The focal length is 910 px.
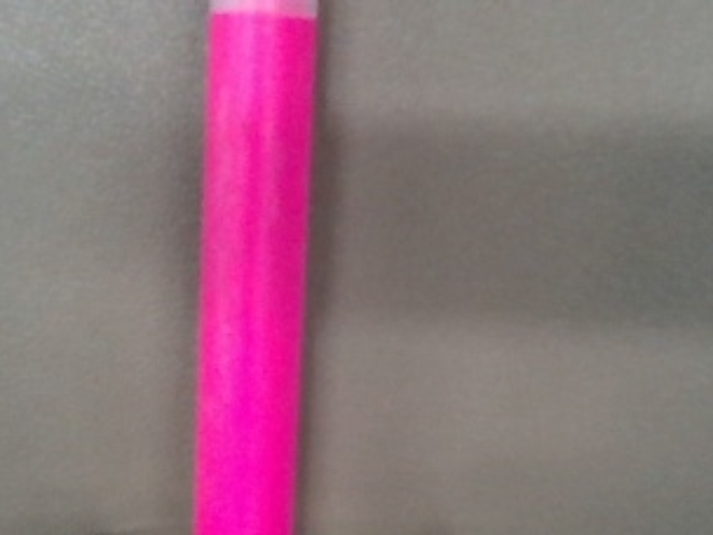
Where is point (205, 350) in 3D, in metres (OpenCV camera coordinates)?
(-0.022, 0.012, 0.132)

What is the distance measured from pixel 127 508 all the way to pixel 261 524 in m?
0.030

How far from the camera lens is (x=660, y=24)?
132mm

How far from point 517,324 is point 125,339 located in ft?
0.205

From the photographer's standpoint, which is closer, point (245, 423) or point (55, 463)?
point (245, 423)

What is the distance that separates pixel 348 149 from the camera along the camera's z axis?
0.451 feet

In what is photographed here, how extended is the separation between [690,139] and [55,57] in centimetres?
9.6

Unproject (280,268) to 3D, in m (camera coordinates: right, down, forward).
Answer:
(-0.011, 0.000, 0.127)

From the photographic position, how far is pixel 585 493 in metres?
0.148

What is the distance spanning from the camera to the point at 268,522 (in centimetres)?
13.5

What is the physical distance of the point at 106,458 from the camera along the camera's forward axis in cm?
15.0

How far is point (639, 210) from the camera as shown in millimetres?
138

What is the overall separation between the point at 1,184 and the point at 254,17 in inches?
2.00

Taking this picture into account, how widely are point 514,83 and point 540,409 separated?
0.168ft

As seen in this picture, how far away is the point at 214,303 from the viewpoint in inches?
5.07

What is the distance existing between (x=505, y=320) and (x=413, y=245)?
1.9cm

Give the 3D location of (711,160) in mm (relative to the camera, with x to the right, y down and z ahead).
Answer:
(53, -16, 136)

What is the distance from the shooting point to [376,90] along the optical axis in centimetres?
13.6

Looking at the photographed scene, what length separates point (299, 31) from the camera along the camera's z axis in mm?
123
